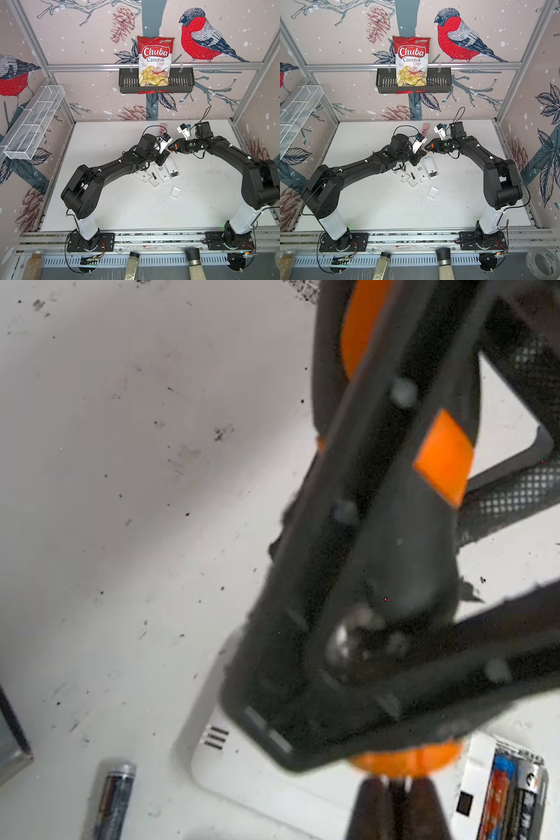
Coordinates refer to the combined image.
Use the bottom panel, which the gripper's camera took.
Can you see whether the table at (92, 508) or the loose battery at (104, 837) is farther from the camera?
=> the table
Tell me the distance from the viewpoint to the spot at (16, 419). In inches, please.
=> 12.3 in
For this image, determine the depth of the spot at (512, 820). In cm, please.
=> 22.6 cm
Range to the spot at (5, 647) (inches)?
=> 10.7 in
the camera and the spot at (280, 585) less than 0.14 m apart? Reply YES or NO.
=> YES
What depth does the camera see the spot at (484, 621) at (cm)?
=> 7.6 cm
